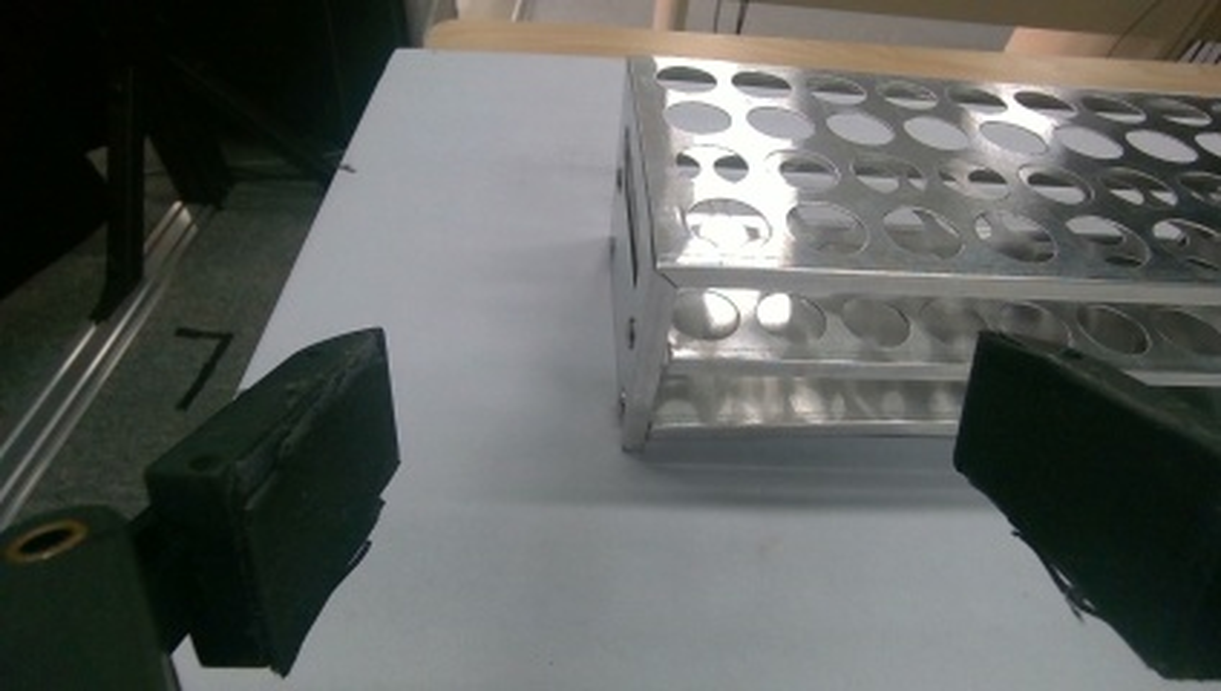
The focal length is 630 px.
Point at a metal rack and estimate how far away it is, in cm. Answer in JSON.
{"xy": [868, 214], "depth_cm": 14.9}
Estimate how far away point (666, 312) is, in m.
0.142
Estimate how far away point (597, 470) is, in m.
0.181
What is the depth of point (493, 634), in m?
0.148
